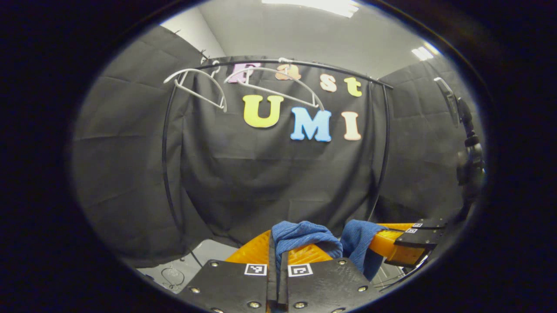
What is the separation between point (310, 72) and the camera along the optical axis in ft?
3.299

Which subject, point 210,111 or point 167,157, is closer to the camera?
point 167,157

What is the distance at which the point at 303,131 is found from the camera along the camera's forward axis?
1.034m

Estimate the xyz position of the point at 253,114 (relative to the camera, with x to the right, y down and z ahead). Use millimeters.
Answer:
(-189, -378, 1003)

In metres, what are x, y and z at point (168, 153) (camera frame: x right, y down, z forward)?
(-0.821, -0.038, 0.800)

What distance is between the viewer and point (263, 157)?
100.4 centimetres

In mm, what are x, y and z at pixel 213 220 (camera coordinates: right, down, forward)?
(-582, 629, 1020)

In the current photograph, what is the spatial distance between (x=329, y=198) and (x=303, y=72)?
1269mm

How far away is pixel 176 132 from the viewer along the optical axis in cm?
86.8

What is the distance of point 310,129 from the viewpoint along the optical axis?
40.52 inches

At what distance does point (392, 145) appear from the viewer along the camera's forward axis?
0.915m

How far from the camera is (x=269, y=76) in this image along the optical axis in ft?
3.351

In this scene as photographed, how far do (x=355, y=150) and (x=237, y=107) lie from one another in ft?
3.327

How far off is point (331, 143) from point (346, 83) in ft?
2.228

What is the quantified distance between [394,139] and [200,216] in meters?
1.920

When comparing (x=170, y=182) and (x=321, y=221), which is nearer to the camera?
(x=170, y=182)

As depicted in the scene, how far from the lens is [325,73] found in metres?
0.995

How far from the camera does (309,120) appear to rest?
1.025 metres

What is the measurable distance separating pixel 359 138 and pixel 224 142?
1.068 m

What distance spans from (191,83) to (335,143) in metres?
1.434
